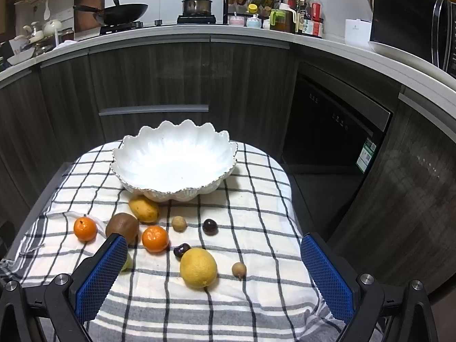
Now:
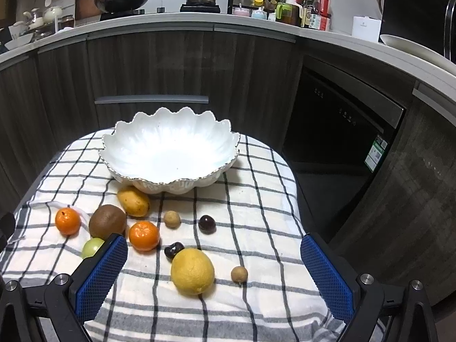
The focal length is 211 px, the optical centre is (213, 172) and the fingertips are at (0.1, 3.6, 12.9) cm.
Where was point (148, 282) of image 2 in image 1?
[161, 279]
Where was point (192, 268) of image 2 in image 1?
[198, 265]
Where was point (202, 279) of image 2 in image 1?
[207, 274]
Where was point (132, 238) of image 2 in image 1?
[145, 241]
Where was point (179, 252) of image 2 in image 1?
[186, 251]
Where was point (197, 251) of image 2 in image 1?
[202, 250]
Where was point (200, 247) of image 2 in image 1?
[204, 247]
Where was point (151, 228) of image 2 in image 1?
[161, 232]
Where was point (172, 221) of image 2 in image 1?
[179, 225]
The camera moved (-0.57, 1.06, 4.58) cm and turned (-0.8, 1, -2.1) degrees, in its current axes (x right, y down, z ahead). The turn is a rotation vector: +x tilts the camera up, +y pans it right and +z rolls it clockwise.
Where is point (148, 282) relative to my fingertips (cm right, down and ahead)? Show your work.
In image 1: (161, 279)
Lens distortion: too large to triangulate
Depth: about 25.3 cm
Right of the camera: about -8.9 cm
Down from the camera: about 15.2 cm
From the fingertips = (right, down, depth) - fingertips = (-8.9, 15.2, 25.3) - (0.1, 3.6, 12.9) = (-9.0, 11.6, 12.4) cm
Between the fingers? no
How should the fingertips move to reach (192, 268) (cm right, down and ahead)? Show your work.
In image 1: (198, 265)
Lens distortion: small
With the camera's turn undone = (198, 265) rotated by (0.8, -1, 2.1) degrees = (191, 261)
Disparity in y = 261 - 268 = -7 px, too small to triangulate
Depth: about 22.8 cm
Right of the camera: about -2.4 cm
Down from the camera: about 11.2 cm
From the fingertips = (right, down, depth) - fingertips = (-2.4, 11.2, 22.8) - (0.1, 3.6, 12.9) = (-2.5, 7.6, 9.9) cm
Between the fingers? no
